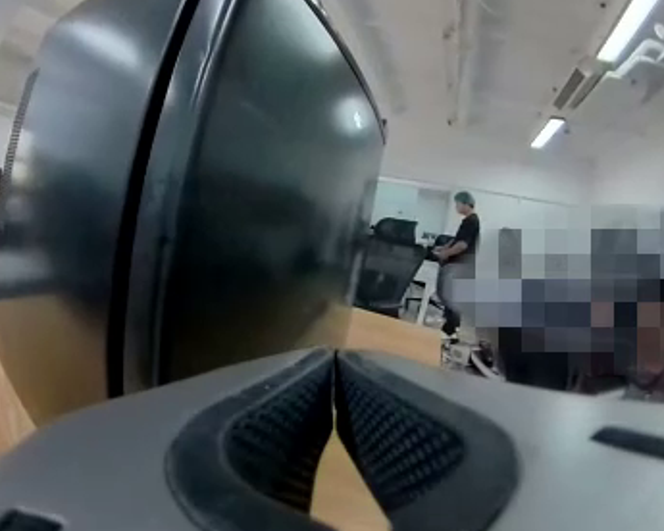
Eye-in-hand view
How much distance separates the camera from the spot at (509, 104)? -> 4.036 metres.
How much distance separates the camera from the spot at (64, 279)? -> 0.159 metres.
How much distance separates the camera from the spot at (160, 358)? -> 0.143 metres.
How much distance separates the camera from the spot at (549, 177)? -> 4.812 metres.
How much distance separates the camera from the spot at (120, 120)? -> 0.128 metres.
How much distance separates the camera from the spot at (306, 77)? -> 0.186 metres.
